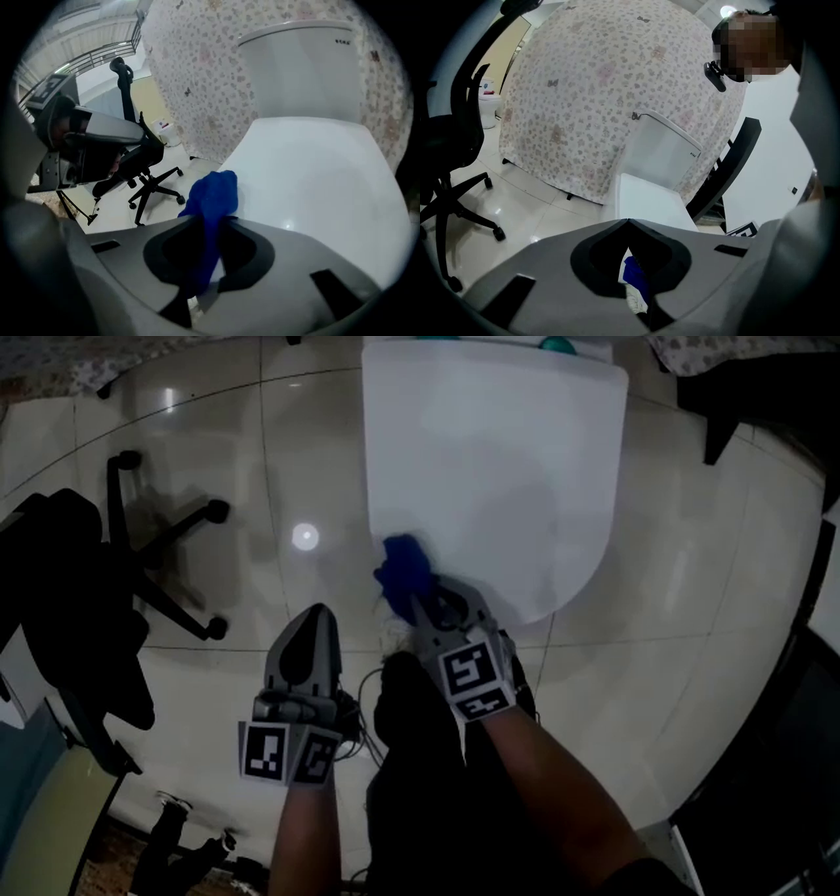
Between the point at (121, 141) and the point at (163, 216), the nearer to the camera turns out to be the point at (121, 141).
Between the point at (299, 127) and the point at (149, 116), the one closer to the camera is the point at (299, 127).
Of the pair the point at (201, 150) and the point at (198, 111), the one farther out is the point at (201, 150).
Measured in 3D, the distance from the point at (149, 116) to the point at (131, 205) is 189.2 cm.
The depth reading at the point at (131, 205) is 80.9 cm.
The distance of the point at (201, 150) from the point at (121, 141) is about 99.5 cm.
